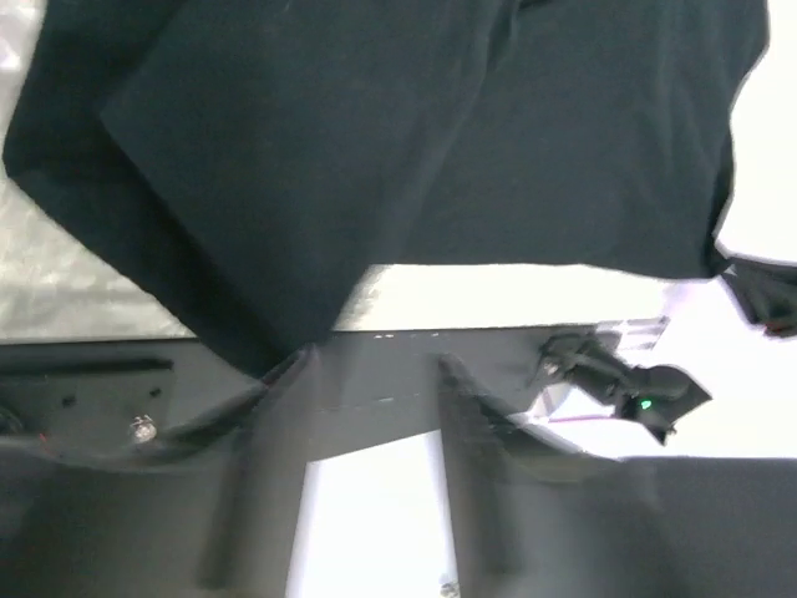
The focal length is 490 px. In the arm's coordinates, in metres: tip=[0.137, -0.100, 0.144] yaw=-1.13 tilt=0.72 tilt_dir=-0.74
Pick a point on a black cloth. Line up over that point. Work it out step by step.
Black cloth: pixel (244, 152)
Where the gripper would land: (233, 229)
Error right in the image: about 0.015 m
Error up in the image: about 0.029 m
Image right, in the arm's axes = (cos(yaw), sin(yaw)) = (cos(-1.13), sin(-1.13)) = (0.427, -0.904)
Image up, in the arm's axes = (-sin(yaw), cos(yaw)) = (0.904, 0.427)
Move = error right * image right + error up * image up = 0.015 * (0.427, -0.904) + 0.029 * (0.904, 0.427) = (0.033, -0.001) m
Goal = tip + move = (0.137, -0.100) + (0.033, -0.001) = (0.170, -0.101) m
Length of the move = sqrt(0.033^2 + (-0.001)^2) = 0.033 m
Already lined up (within 0.02 m)? 0.033 >= 0.02, so no
